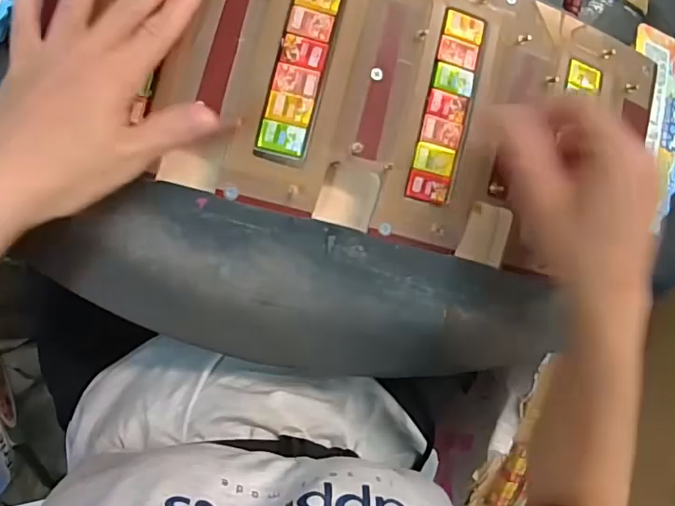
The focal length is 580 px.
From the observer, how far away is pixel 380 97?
13.08 inches

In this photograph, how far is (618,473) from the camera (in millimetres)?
348

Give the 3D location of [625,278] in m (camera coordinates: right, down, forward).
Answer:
(0.159, 0.015, 0.287)

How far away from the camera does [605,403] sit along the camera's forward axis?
321 millimetres

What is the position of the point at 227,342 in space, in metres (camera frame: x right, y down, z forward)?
(-0.079, 0.065, 0.405)

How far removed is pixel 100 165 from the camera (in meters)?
0.253

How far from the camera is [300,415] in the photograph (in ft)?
1.399

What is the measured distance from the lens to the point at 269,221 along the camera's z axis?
1.279 ft

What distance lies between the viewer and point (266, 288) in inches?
15.62

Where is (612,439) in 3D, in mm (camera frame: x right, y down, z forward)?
(183, 122, 334)

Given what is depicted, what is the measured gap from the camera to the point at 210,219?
0.381 meters

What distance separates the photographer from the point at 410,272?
41.8 centimetres
